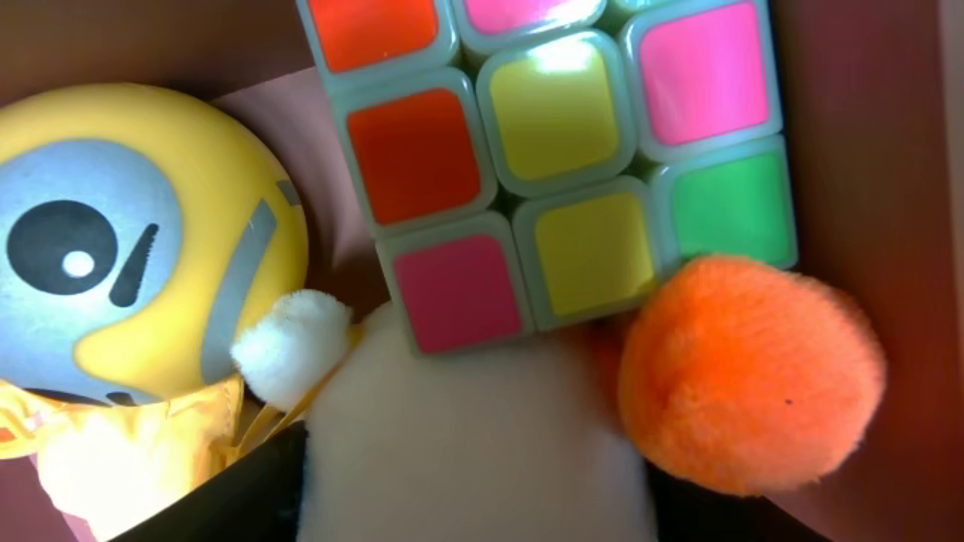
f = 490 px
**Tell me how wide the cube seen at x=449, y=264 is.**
approx. 0.7 inches

